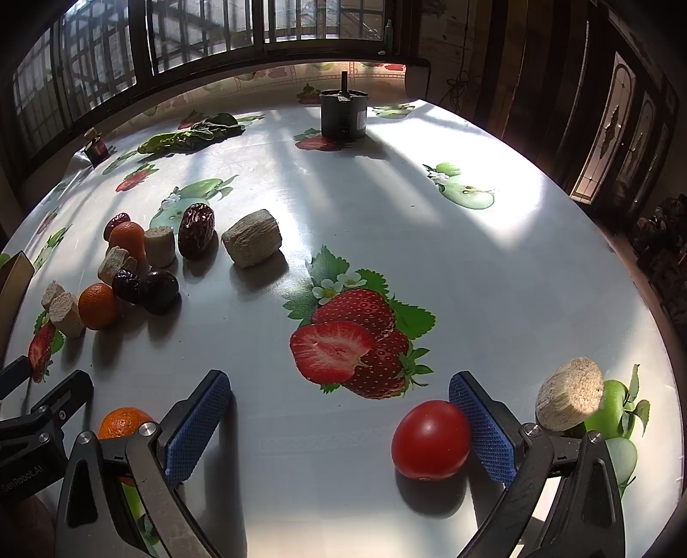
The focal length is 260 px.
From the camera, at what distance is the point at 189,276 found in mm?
148

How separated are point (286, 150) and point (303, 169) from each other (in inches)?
2.38

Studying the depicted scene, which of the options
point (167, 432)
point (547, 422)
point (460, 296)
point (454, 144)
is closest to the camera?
point (167, 432)

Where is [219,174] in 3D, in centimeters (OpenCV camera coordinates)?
(-12.3, -12.5, 23.0)

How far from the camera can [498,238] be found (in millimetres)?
169

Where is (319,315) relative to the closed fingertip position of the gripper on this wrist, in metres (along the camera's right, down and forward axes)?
(-0.011, -0.027, 0.004)

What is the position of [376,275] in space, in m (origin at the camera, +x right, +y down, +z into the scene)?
(0.021, -0.012, 0.148)

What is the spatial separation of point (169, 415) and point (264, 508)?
0.174 ft

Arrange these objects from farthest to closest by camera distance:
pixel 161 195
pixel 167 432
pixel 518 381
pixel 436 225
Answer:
pixel 161 195 > pixel 436 225 > pixel 518 381 > pixel 167 432

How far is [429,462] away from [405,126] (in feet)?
1.268

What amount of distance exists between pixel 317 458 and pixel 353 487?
1.9 cm

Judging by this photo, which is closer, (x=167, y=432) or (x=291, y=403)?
(x=167, y=432)

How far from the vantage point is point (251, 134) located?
30.3 centimetres

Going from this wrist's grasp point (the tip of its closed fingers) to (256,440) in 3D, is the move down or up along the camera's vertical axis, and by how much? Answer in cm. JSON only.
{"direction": "down", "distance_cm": 2.4}

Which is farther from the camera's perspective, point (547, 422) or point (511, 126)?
point (511, 126)

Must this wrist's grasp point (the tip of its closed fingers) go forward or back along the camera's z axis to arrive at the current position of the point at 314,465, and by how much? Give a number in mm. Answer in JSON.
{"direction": "back", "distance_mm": 39}

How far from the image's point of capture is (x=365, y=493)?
8.3cm

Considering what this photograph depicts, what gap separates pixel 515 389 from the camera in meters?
0.105

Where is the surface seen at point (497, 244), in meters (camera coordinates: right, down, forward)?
(0.116, -0.038, 0.165)

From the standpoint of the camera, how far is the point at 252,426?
0.099 metres

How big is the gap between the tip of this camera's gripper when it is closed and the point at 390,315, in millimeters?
37

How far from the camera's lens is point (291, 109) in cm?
38.5

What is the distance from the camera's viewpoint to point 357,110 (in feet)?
0.822

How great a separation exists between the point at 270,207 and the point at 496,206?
18.5 cm

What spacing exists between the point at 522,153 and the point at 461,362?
128.4 cm

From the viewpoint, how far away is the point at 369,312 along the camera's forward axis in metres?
0.134
